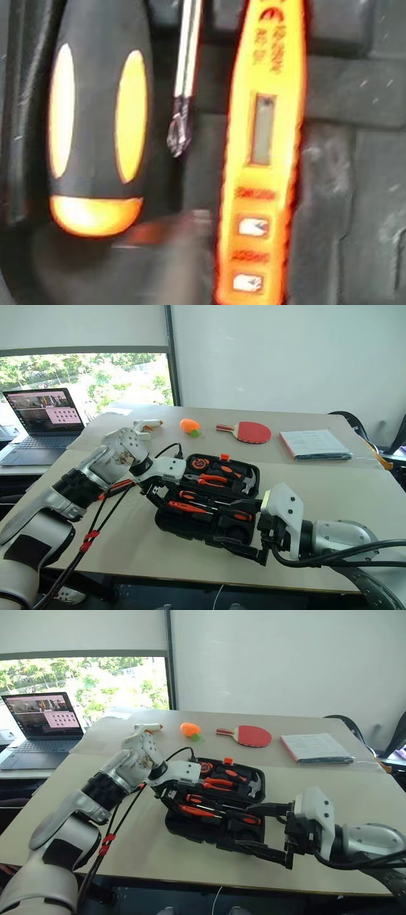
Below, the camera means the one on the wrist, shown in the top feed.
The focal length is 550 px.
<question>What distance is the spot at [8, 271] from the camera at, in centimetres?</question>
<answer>13.3 centimetres</answer>
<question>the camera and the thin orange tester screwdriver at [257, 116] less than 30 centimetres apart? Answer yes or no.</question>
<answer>yes</answer>
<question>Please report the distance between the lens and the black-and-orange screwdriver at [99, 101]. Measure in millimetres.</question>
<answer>131 millimetres</answer>
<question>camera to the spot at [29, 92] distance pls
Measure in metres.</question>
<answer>0.138 metres</answer>
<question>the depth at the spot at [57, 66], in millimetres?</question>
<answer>136 millimetres</answer>
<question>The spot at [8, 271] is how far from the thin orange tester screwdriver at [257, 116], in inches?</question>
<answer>2.7 inches</answer>
